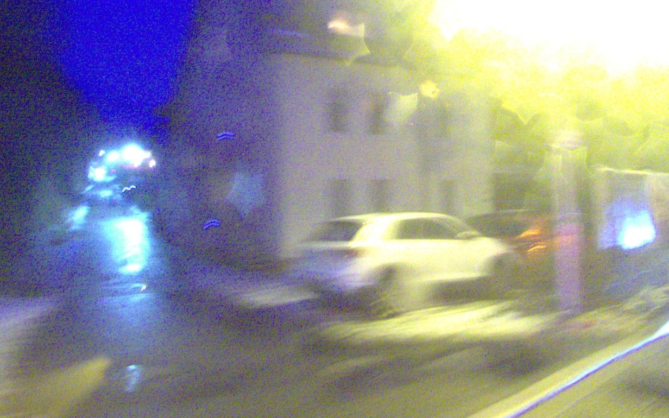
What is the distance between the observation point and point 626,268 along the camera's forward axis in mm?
8583

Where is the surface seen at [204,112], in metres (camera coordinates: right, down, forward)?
(-5.53, -3.97, 22.36)

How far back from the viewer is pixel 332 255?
326 inches

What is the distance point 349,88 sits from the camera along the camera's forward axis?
18.1 m

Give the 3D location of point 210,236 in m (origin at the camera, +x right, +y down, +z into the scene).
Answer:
(-5.15, 1.12, 22.02)

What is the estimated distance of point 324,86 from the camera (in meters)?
17.4

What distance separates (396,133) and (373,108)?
1149 mm

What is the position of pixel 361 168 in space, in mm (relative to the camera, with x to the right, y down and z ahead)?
(854, -1313, 18172)

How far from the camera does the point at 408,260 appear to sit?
8.45m

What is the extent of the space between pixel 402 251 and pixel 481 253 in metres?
1.83

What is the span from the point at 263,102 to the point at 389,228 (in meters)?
10.3

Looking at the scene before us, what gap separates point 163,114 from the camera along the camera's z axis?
2702 cm

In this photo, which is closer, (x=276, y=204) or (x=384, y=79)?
(x=276, y=204)

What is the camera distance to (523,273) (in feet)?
24.7

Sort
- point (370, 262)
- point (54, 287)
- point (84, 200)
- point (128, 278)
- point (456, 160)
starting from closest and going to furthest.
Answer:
point (370, 262) < point (54, 287) < point (128, 278) < point (456, 160) < point (84, 200)

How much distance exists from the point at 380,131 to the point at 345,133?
5.12ft

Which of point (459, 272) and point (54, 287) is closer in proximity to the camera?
point (459, 272)

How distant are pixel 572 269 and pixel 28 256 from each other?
19.5 m

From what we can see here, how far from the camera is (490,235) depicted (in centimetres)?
992

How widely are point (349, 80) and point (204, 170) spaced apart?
6.07 meters

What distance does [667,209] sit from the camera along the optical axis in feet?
40.4

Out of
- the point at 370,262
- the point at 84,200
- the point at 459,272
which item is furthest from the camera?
the point at 84,200

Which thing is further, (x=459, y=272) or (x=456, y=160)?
(x=456, y=160)
